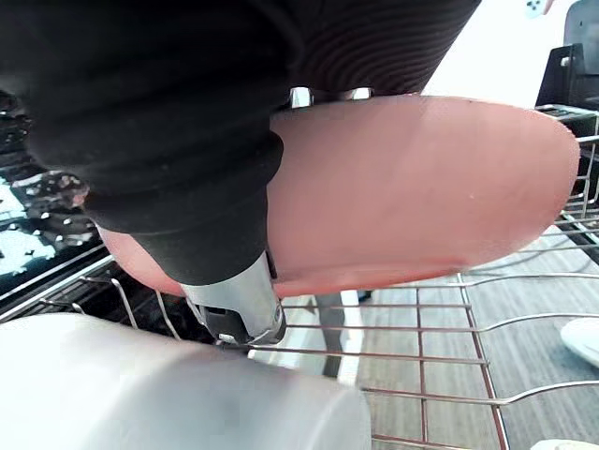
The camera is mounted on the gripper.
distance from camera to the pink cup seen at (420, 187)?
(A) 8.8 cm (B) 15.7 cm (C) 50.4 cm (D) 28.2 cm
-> (A)
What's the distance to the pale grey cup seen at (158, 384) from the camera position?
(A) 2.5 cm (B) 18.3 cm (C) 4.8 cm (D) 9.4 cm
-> (D)
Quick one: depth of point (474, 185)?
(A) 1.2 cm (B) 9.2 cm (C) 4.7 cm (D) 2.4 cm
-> (B)
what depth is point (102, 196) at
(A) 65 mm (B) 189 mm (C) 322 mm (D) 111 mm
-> (A)
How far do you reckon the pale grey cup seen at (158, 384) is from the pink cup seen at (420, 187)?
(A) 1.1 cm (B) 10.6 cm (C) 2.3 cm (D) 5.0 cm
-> (B)
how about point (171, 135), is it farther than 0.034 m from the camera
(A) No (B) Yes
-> (B)
